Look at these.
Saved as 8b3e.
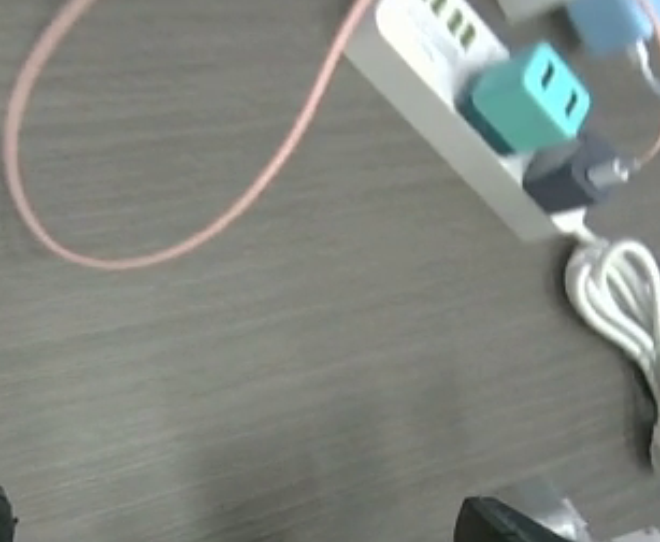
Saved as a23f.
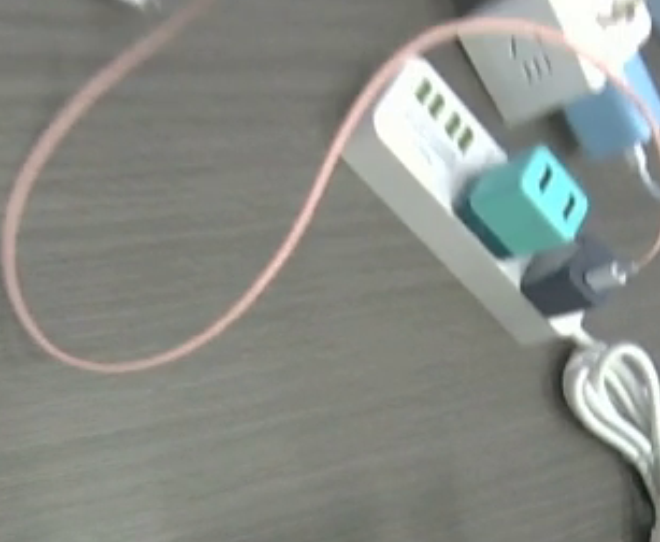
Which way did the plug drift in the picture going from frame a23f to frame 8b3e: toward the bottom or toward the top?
toward the top
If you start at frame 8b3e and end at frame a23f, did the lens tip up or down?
up
